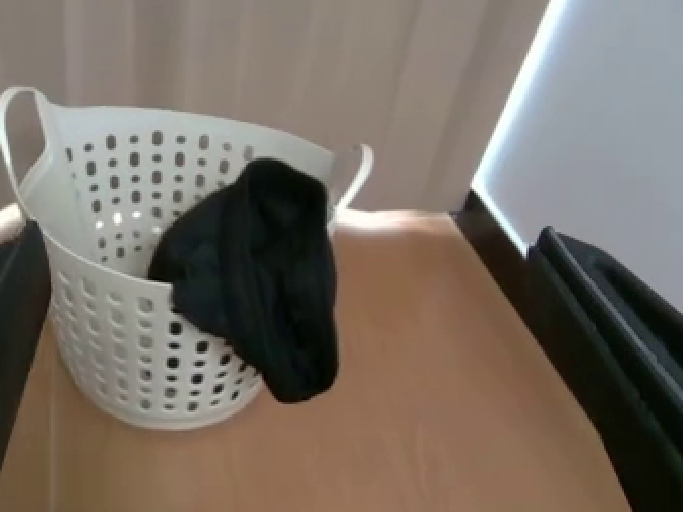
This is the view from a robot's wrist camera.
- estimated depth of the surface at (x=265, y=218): 69.8 centimeters.
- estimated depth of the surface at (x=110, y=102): 104.0 centimeters.
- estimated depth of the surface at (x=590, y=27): 112.3 centimeters.
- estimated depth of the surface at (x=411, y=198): 139.3 centimeters.
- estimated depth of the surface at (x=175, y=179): 101.0 centimeters.
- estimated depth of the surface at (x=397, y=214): 141.5 centimeters.
